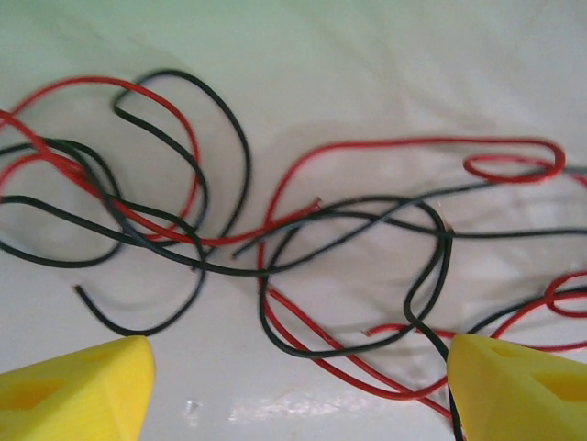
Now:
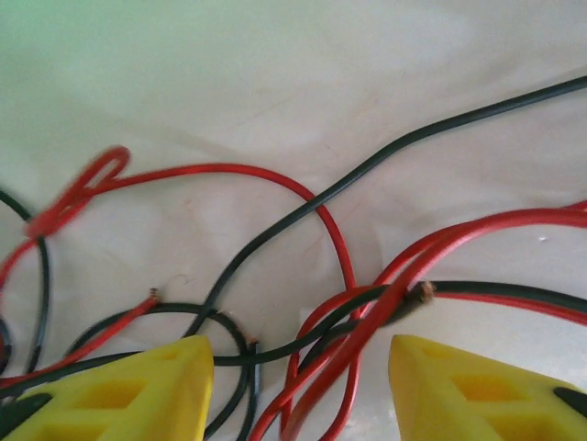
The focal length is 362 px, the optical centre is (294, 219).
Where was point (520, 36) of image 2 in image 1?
[540, 122]
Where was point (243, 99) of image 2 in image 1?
[363, 96]
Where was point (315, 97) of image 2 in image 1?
[411, 113]
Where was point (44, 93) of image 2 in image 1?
[203, 30]
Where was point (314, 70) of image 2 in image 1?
[416, 95]
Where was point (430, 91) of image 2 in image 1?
[482, 136]
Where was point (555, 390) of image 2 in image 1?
on the gripper
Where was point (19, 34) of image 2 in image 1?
out of view
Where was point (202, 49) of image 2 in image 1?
[343, 50]
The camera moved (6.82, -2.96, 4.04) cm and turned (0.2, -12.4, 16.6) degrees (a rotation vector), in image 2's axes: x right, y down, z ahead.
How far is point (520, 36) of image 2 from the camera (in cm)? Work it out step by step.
Same point in image 1: (540, 122)
Lens distortion: small
Corrected for the turn = (540, 122) rotated by (-0.2, 12.4, -16.6) degrees = (626, 14)
Disparity in x = 626 - 520 = 106 px
Pixels from centre = 626 - 294 = 332 px
Depth = (focal length * move right - pixels from centre * move ahead) / disparity = (362 * 6.82 - 332 * 4.04) / 106 = (2468.84 - 1341.28) / 106 = 1127.56 / 106 = 10.6 cm
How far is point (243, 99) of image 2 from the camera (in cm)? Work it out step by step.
Same point in image 1: (363, 96)
Lens distortion: small
Corrected for the turn = (363, 96) rotated by (-0.2, 12.4, -16.6) degrees = (406, 63)
Disparity in x = 406 - 243 = 163 px
Pixels from centre = 406 - 294 = 112 px
Depth = (focal length * move right - pixels from centre * move ahead) / disparity = (362 * 6.82 - 112 * 4.04) / 163 = (2468.84 - 452.48) / 163 = 2016.36 / 163 = 12.4 cm
